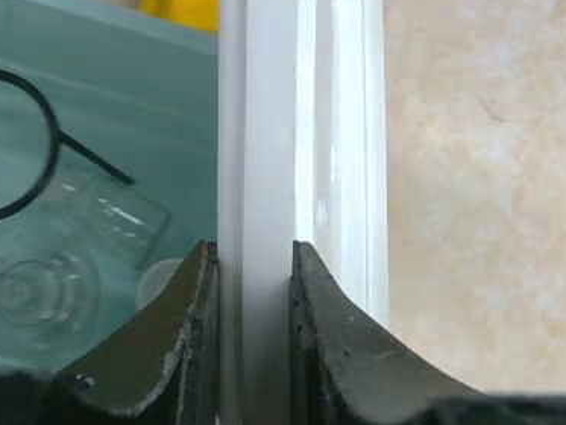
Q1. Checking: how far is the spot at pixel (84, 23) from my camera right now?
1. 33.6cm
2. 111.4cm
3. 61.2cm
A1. 1.

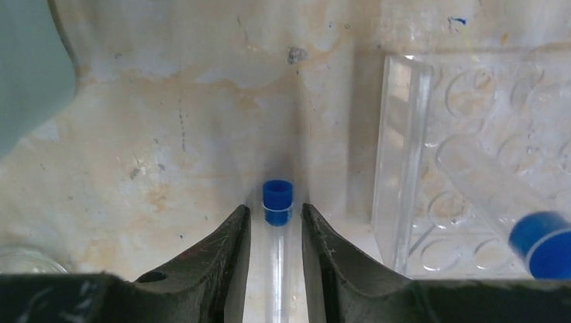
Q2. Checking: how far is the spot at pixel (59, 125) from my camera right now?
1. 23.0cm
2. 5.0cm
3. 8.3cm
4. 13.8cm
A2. 4.

